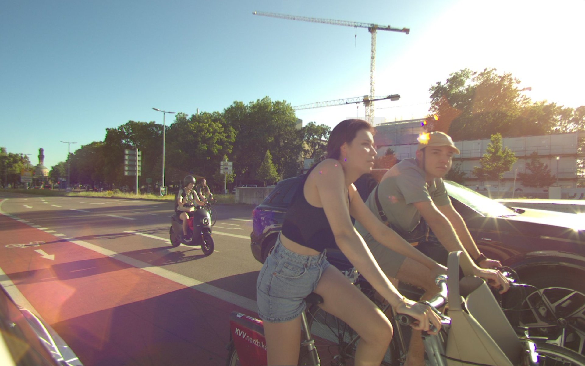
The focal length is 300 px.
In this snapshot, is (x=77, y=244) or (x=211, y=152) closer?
(x=77, y=244)

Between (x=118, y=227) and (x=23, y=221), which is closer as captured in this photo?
(x=118, y=227)

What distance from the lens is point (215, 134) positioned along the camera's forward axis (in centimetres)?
6568

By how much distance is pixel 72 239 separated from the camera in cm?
821

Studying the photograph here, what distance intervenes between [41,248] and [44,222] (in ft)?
20.9

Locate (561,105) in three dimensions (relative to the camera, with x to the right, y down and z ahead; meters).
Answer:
(49.08, -13.41, 54.60)

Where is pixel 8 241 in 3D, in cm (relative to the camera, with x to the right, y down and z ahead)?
(-739, 153, 805)

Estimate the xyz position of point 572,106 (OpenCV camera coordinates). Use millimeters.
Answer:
(53746, -13834, 57459)

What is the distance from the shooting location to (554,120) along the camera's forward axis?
54.0m

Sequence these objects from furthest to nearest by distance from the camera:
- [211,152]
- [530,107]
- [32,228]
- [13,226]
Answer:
[211,152]
[530,107]
[13,226]
[32,228]

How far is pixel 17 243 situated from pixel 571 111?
72884 mm

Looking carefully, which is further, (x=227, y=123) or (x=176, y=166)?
(x=227, y=123)

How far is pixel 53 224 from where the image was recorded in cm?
1150

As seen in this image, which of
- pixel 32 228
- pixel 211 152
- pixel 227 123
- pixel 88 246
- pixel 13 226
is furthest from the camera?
pixel 227 123

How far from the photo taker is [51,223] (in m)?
11.8

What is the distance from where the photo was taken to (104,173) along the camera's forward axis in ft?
256

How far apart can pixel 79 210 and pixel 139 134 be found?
6360cm

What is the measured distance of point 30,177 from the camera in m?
69.8

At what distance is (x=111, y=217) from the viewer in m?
13.7

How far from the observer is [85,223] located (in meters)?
12.0

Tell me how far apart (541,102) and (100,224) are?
2793 inches

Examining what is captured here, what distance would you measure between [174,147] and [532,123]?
6880 centimetres

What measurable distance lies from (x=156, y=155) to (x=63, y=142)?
88.4 feet
